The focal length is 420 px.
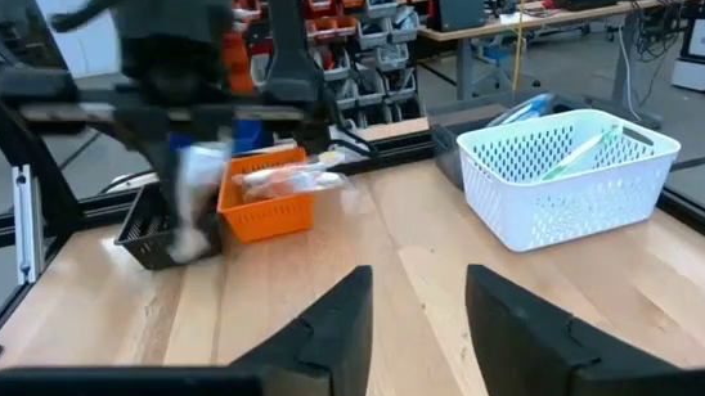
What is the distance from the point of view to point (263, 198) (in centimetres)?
53.6

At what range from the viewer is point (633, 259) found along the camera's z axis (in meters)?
0.384

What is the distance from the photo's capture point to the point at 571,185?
37.5cm

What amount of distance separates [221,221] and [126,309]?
0.133 metres

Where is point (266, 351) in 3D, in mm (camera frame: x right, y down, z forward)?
(-13, 23, 62)

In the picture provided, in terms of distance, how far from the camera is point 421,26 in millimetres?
2131

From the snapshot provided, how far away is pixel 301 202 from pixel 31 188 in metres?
0.350

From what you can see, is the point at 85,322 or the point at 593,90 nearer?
the point at 85,322

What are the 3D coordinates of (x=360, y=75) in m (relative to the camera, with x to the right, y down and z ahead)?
(0.048, -0.639, 2.180)

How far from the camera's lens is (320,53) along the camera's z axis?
2114 mm

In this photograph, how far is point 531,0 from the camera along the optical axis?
2.370 meters

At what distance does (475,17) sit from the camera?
6.732 feet

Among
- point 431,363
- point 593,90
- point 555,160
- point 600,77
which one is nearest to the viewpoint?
point 431,363

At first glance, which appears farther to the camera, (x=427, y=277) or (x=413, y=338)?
(x=427, y=277)

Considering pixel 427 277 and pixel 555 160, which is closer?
pixel 427 277

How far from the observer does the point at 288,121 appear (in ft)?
1.083

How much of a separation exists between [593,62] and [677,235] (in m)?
3.972

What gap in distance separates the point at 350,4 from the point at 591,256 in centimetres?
189.8

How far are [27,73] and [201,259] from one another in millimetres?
296

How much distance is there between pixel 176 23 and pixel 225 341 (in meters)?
0.269

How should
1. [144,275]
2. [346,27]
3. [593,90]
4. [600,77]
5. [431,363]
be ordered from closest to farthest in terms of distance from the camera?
1. [431,363]
2. [144,275]
3. [346,27]
4. [593,90]
5. [600,77]

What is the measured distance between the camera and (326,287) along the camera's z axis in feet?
1.383

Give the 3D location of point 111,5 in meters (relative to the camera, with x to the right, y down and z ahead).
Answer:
(-0.132, -0.105, 0.237)
